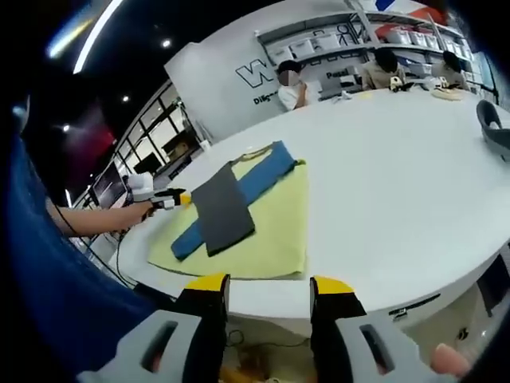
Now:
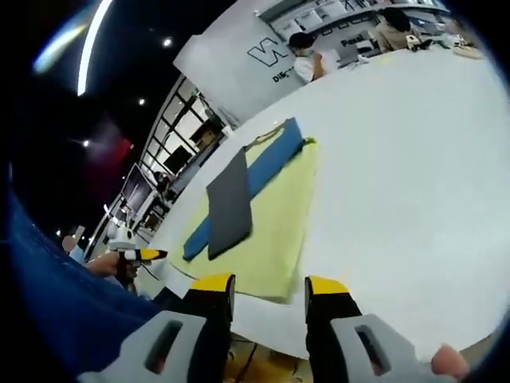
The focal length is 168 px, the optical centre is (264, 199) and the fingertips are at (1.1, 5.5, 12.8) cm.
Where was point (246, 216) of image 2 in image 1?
[246, 218]
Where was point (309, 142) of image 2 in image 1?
[300, 163]
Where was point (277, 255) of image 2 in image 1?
[284, 251]
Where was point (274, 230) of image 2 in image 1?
[277, 230]
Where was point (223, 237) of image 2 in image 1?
[222, 236]
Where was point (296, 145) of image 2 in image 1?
[288, 165]
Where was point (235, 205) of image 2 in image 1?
[230, 210]
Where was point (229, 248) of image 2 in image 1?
[231, 245]
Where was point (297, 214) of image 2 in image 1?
[299, 219]
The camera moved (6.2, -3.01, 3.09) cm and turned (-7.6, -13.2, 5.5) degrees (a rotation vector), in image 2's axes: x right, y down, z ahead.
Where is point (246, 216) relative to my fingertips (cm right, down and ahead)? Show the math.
Match in image 1: (246, 218)
Lens distortion: small
Without the rotation = (246, 218) rotated by (7.6, 13.2, -5.5) degrees = (286, 195)
Disparity in x = 286 - 246 = 40 px
Pixels from centre = 286 - 264 = 22 px
Depth = (focal length * move right - pixels from centre * move ahead) / disparity = (168 * 6.2 - 22 * 3.09) / 40 = (1041.6 - 67.98) / 40 = 973.62 / 40 = 24.3 cm
Right of the camera = (x - centre x) * depth / focal length = (246 - 264) * 24.3 / 168 = -2.6 cm
Down from the camera = (y - centre y) * depth / focal length = (216 - 199) * 24.3 / 168 = 2.5 cm
Offset = (right, down, depth) - fingertips = (-2.6, 2.5, 24.3) - (1.1, 5.5, 12.8) = (-3.7, -3.0, 11.5) cm
Would closing now pinch that exact spot? no
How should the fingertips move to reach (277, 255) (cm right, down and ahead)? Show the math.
Match in image 1: (284, 251)
Lens distortion: small
Without the rotation = (284, 251) rotated by (7.6, 13.2, -5.5) degrees = (328, 226)
Disparity in x = 328 - 277 = 51 px
Pixels from centre = 328 - 264 = 64 px
Depth = (focal length * move right - pixels from centre * move ahead) / disparity = (168 * 6.2 - 64 * 3.09) / 51 = (1041.6 - 197.76) / 51 = 843.84 / 51 = 16.5 cm
Right of the camera ≈ 1.3 cm
Down from the camera ≈ 5.8 cm
Offset = (right, down, depth) - fingertips = (1.3, 5.8, 16.5) - (1.1, 5.5, 12.8) = (0.2, 0.3, 3.7) cm
Would closing now pinch that exact spot? no
